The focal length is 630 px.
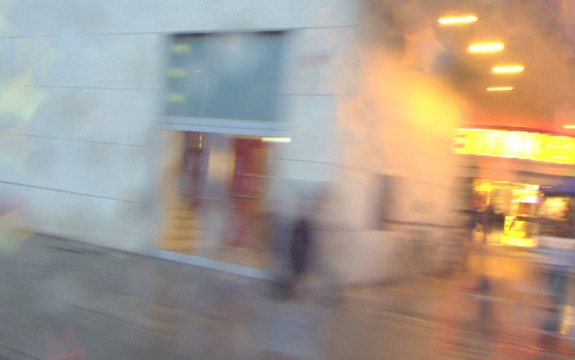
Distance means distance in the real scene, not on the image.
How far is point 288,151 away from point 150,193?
9.00ft

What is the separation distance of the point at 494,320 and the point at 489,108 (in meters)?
11.2

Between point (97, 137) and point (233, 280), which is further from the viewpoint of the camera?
point (97, 137)

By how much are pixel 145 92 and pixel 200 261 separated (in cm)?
290

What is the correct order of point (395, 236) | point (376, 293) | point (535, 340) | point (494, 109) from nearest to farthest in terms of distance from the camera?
point (535, 340) → point (376, 293) → point (395, 236) → point (494, 109)

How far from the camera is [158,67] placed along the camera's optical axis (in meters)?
10.6

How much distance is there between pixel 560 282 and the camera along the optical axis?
272 inches

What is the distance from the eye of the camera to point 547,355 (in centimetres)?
687

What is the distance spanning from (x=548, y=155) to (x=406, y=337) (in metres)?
15.8

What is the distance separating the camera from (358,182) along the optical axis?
9.56 m

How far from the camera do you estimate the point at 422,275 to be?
1150cm

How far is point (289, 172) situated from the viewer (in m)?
9.12

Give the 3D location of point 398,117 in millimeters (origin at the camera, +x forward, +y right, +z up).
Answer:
(10615, 1888, 1010)

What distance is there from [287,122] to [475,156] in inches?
548

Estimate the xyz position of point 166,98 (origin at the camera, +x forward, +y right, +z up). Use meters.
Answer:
(10.63, -1.99, 1.30)

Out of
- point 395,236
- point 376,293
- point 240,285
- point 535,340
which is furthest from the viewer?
point 395,236

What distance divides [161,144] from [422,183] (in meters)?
4.87

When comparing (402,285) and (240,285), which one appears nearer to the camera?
(240,285)

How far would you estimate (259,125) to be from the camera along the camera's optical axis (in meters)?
9.52

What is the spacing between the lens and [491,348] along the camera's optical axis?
22.7 ft

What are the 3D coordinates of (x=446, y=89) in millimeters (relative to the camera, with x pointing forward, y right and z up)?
(12532, 3182, 1716)

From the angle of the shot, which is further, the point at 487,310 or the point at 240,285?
the point at 240,285

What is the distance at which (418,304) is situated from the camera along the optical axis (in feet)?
29.5
